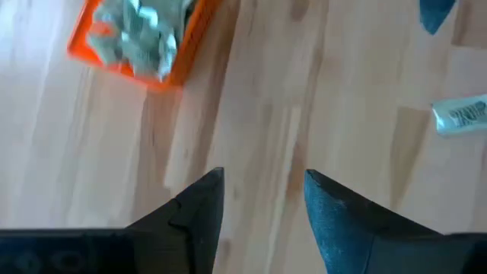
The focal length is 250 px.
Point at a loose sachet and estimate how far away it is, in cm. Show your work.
Pixel: (460, 115)
Edges: (458, 98), (463, 133)
Apparent span = √((463 - 458)² + (133 - 98)²) = 35 px
True span ≈ 3.4 cm
Depth = focal length × true span / apparent span = 250 × 3.4 / 35 = 24.3 cm
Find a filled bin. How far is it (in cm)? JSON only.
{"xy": [144, 38], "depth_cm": 23.2}
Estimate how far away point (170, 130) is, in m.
0.278
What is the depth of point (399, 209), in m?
0.242
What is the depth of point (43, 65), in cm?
30.4
